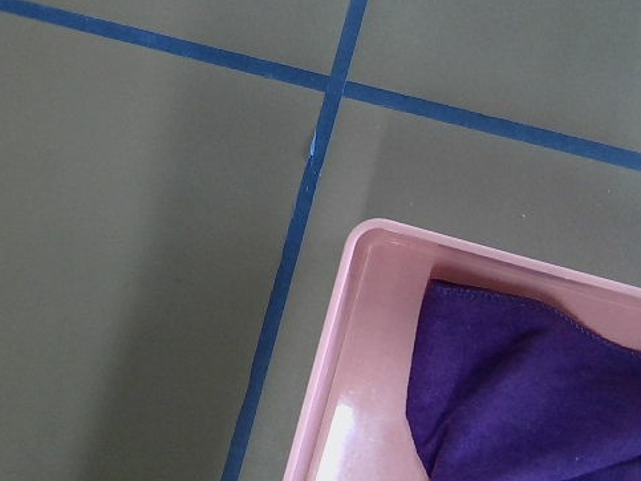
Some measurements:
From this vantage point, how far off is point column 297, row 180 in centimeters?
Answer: 37.5 cm
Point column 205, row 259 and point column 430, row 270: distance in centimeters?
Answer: 13.8 cm
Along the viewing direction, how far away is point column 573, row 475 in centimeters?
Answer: 31.3 cm
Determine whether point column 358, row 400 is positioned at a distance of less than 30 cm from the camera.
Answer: no
